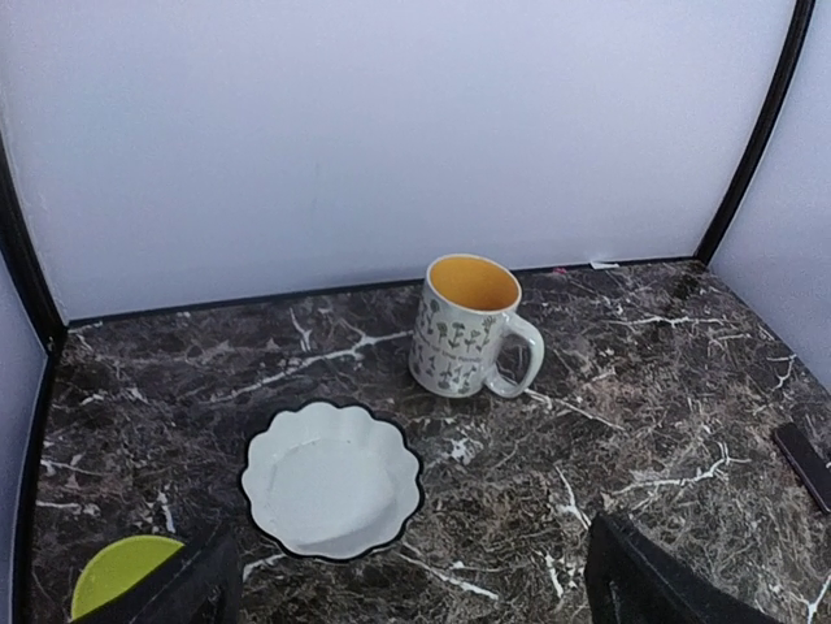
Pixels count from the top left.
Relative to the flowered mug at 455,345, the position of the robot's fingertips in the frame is lower.
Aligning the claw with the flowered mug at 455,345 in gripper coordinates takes 4 cm right and 10 cm down.
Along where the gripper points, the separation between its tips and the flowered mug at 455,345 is 28 cm.
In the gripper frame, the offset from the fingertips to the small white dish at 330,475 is 7 cm left, 18 cm down and 20 cm forward.
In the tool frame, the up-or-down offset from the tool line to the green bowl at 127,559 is 16 cm down.
